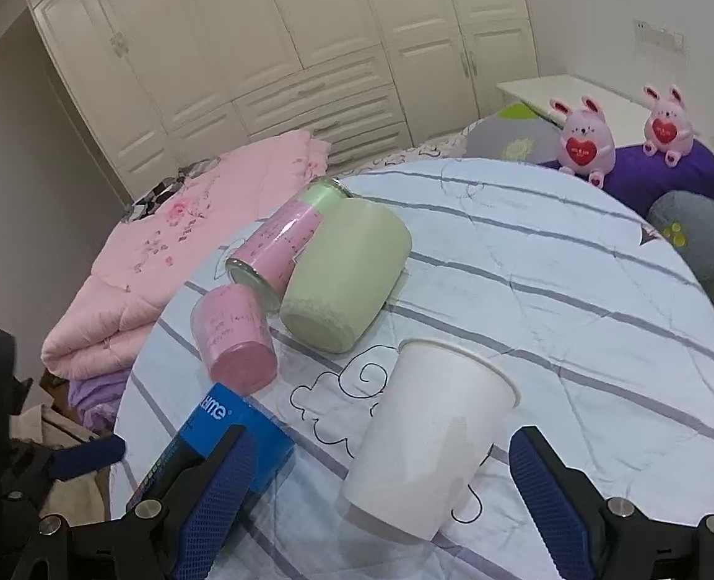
Of the round striped table at (x=574, y=353) and the white paper cup at (x=429, y=438), the camera is closer to the white paper cup.
Measured in 3D, the distance from the point at (x=345, y=182) to the white paper cup at (x=429, y=438) is sixteen inches.
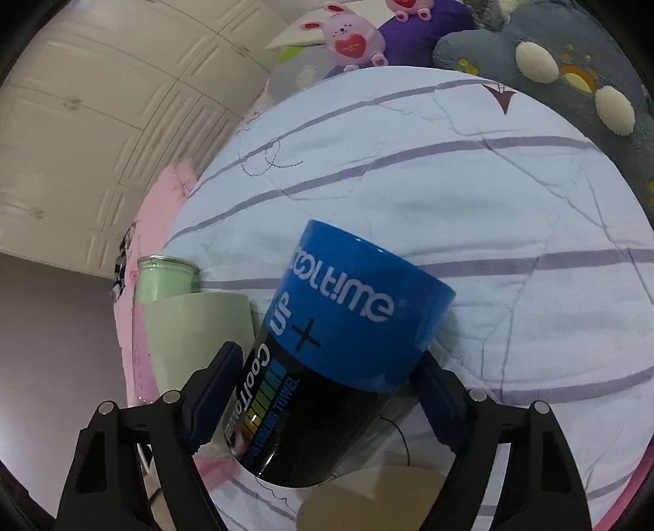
Of the point at (x=379, y=105) and the blue-and-black cup at (x=335, y=360), the camera is closer to the blue-and-black cup at (x=335, y=360).
Measured in 3D, the distance from the striped table at (x=491, y=196) to the blue-and-black cup at (x=335, y=360) is four inches.
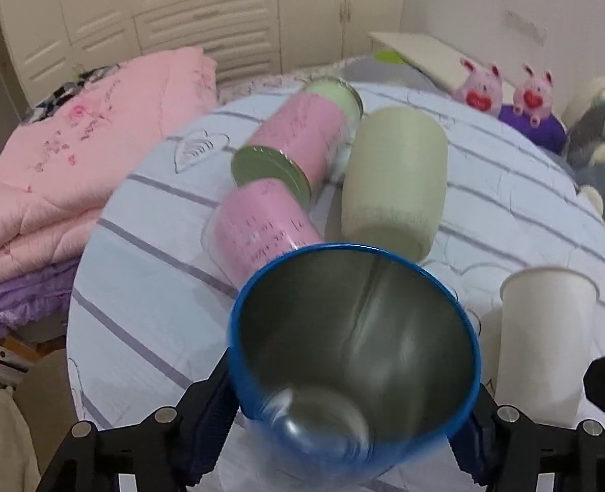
Of the point at (x=183, y=24) and the blue metal cup at (x=357, y=358), the camera is closer to the blue metal cup at (x=357, y=358).
Measured in 3D, the distance from the blue metal cup at (x=357, y=358) to the point at (x=176, y=136) is thirteen inches.
